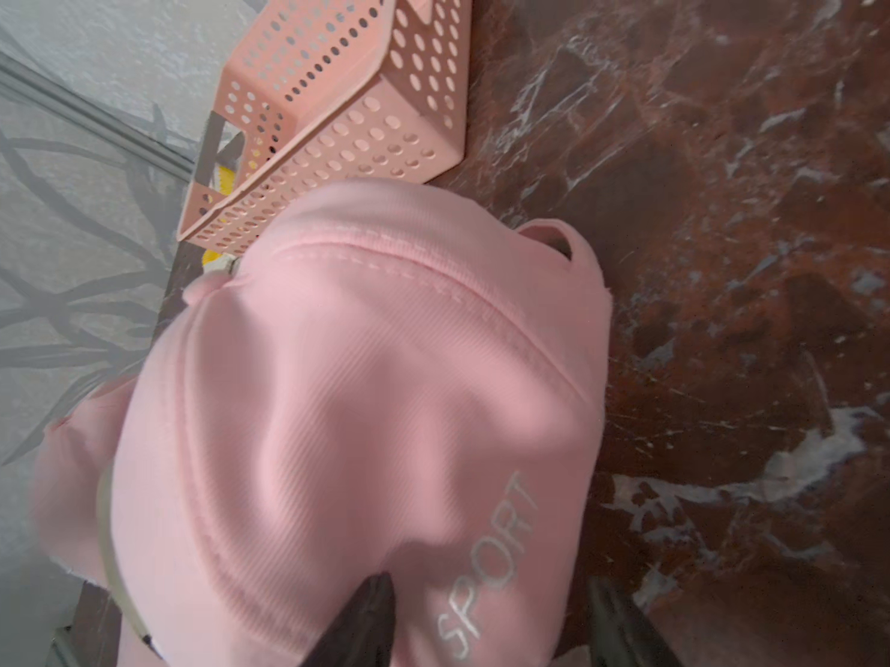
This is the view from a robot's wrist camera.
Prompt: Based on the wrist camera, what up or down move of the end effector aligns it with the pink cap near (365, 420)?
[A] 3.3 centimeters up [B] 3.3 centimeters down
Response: A

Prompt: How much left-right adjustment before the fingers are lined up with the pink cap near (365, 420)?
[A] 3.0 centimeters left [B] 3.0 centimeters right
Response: A

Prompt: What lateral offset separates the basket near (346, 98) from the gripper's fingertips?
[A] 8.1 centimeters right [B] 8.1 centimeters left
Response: B

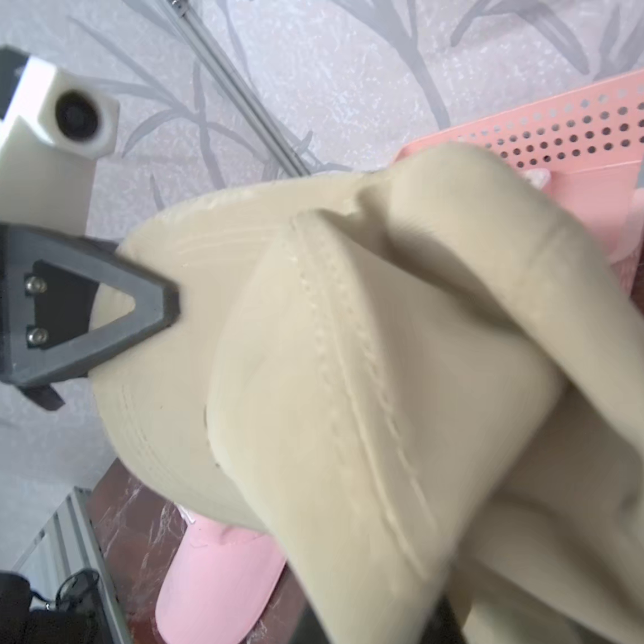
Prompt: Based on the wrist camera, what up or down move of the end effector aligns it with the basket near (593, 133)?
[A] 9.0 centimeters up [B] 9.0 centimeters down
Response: A

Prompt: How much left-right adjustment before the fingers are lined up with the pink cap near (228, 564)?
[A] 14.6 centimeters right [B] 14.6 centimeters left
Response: B

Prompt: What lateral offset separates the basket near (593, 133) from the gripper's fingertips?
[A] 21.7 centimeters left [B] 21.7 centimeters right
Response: B

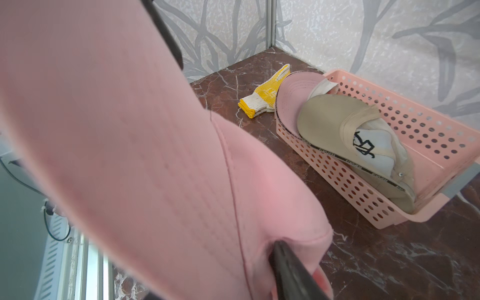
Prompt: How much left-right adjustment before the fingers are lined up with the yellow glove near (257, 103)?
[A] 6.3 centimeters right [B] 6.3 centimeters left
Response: A

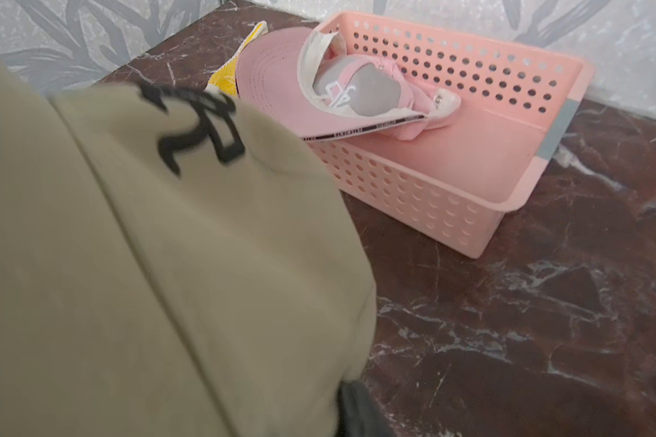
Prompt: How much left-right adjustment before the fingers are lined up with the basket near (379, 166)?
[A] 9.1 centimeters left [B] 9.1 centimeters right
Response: B

